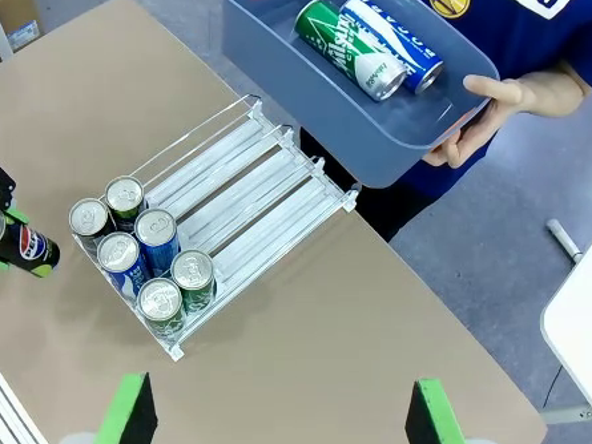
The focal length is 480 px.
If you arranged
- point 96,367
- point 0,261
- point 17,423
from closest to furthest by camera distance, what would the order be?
point 0,261, point 96,367, point 17,423

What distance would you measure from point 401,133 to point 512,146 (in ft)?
6.07

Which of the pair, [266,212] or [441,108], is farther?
[266,212]

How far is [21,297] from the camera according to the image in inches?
24.94

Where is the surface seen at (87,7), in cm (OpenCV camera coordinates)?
(-98.4, -105.3, 199.1)

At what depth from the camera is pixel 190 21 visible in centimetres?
203.4

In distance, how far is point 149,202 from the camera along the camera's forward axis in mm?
722

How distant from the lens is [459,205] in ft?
6.33

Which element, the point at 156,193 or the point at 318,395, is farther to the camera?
the point at 156,193

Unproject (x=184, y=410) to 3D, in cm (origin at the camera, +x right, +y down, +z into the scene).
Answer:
(-15.4, 25.9, 61.2)

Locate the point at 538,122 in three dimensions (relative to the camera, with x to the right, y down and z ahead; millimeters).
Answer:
(1254, -529, 2231)

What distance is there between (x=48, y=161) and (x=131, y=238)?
307 millimetres

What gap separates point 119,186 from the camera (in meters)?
0.60

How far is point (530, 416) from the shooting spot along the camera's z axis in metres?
0.69

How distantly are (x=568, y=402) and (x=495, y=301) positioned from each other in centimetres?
55.0

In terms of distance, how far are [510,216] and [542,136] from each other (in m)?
0.57

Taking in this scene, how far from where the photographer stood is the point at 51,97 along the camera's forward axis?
2.568ft

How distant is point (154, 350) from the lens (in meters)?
0.64

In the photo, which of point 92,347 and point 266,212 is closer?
point 92,347

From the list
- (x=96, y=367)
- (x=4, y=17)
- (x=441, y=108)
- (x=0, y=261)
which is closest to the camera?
(x=0, y=261)

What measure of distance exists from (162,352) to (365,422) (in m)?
0.31

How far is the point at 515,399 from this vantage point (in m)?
0.69

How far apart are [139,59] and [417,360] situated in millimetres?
729
